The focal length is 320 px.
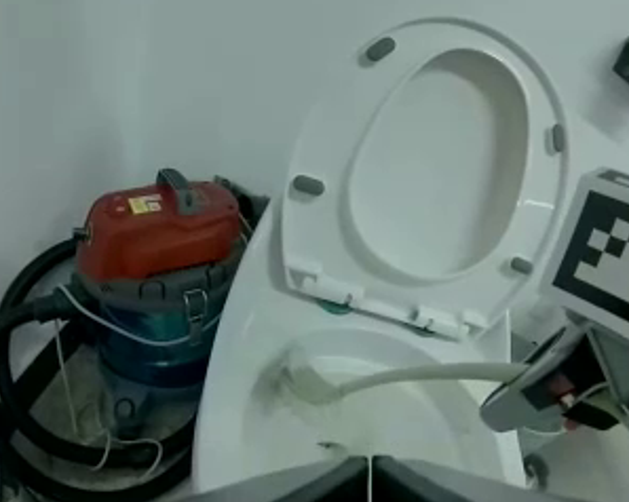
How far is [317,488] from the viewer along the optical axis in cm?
7.4

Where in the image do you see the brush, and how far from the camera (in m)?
(450, 372), 0.233 m

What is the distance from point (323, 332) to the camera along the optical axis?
42.5 cm

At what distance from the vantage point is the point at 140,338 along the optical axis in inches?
20.32

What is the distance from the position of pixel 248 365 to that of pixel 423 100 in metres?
0.389

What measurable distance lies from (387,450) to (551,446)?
0.545m

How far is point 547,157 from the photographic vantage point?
36.6 cm

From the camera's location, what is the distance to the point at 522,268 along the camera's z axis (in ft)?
1.307

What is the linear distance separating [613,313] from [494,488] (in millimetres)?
105

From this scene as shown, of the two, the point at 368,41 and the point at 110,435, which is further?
the point at 110,435

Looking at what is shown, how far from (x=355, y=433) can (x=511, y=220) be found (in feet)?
1.403

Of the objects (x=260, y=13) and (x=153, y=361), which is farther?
(x=260, y=13)

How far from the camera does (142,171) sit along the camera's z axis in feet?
2.782

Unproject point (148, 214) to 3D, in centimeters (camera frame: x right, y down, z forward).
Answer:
(-27.6, -6.6, 52.1)

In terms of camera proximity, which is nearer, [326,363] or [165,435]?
[326,363]

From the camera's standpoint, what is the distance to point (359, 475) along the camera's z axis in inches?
3.31

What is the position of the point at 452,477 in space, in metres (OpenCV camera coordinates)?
(0.040, 0.068, 0.075)

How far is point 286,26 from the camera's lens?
650 millimetres
